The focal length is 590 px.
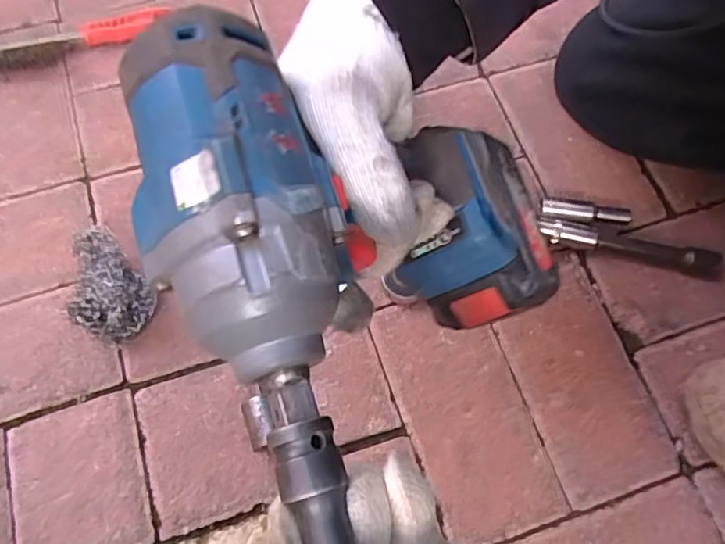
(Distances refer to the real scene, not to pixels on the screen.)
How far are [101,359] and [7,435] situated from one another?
0.09 meters

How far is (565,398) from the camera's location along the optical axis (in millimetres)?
470

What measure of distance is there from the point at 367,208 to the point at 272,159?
5.8cm

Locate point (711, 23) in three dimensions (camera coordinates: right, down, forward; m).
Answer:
(0.232, -0.165, 0.388)

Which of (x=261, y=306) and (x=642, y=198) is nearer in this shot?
(x=261, y=306)

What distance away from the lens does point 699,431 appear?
444 millimetres

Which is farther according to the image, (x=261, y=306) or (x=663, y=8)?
(x=663, y=8)

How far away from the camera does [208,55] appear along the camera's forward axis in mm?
200

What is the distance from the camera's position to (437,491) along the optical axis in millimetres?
447

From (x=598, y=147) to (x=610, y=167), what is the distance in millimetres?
23

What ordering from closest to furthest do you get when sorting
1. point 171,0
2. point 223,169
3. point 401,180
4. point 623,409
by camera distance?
point 223,169
point 401,180
point 623,409
point 171,0

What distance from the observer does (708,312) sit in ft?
1.65

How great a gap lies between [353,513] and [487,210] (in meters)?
0.19

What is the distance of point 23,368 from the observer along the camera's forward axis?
0.47 m

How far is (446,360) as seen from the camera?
0.48m

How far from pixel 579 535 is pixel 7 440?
1.443 feet

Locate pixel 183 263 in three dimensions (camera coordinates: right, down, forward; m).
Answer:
(-0.058, -0.003, 0.189)

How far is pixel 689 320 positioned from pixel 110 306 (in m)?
0.47

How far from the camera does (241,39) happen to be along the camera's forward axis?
8.32 inches

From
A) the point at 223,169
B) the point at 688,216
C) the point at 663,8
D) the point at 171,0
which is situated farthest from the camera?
the point at 171,0

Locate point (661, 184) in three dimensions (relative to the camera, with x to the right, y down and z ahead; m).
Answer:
(0.275, -0.081, 0.538)

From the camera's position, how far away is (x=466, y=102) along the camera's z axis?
573 mm

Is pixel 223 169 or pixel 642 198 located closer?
pixel 223 169
